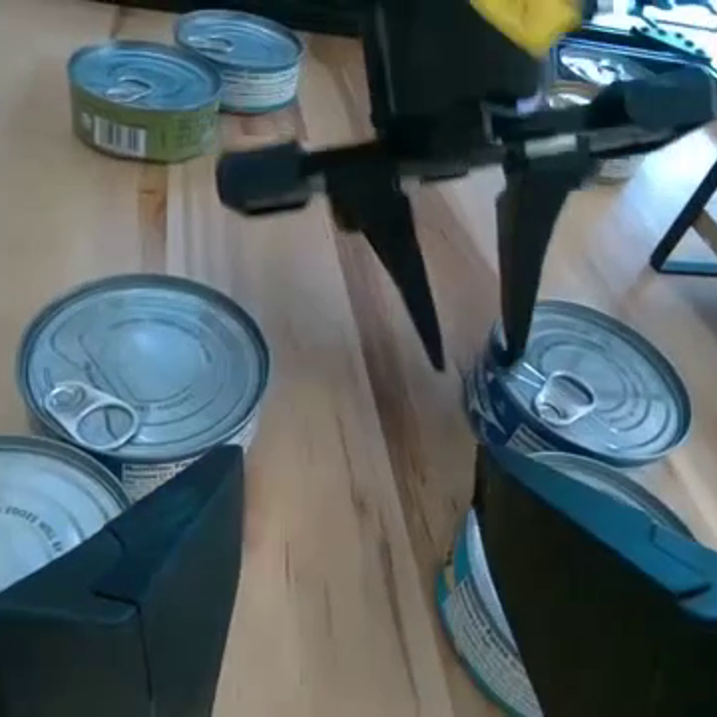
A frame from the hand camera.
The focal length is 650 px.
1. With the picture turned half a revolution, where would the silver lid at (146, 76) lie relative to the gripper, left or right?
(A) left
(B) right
(B)
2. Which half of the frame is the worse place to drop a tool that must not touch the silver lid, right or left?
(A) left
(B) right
(A)
